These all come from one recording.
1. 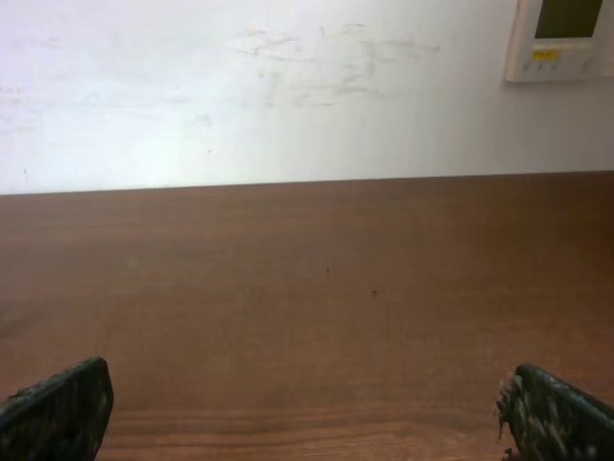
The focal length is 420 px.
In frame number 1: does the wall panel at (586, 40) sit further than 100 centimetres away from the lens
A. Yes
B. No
B
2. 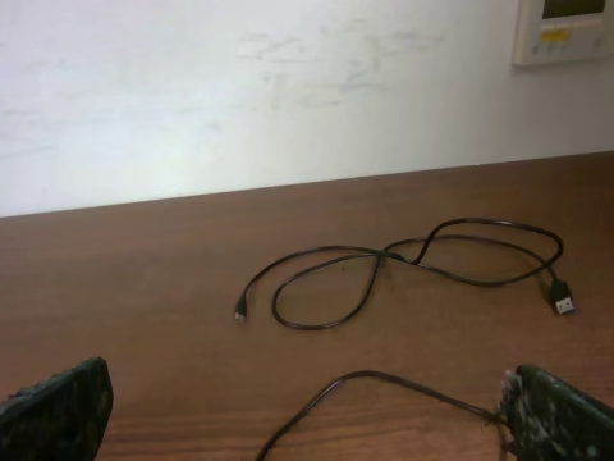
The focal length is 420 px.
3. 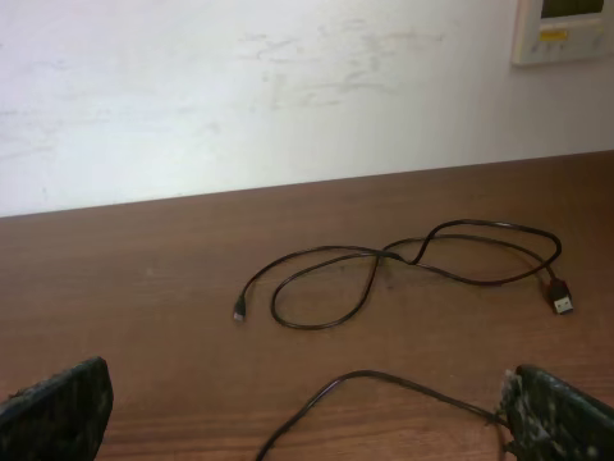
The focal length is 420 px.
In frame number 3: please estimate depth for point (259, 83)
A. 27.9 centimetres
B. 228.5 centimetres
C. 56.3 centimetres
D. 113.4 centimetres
C
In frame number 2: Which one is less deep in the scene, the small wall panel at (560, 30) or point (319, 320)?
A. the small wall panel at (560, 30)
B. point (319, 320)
B
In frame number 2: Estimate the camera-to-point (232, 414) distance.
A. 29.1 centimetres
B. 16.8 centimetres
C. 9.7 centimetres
A
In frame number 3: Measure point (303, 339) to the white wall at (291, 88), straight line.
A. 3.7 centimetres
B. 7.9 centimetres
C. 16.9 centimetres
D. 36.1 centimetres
D
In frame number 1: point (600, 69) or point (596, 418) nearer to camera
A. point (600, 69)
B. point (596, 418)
B
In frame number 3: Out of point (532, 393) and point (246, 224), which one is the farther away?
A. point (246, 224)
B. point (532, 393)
A
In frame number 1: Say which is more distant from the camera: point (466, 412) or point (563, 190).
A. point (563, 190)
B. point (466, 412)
A
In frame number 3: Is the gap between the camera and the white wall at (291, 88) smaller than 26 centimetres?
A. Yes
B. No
B
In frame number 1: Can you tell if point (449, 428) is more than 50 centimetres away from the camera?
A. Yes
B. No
B
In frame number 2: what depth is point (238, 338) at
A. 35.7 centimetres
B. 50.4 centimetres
A
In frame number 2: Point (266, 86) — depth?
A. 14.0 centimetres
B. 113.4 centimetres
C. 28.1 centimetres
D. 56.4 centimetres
D
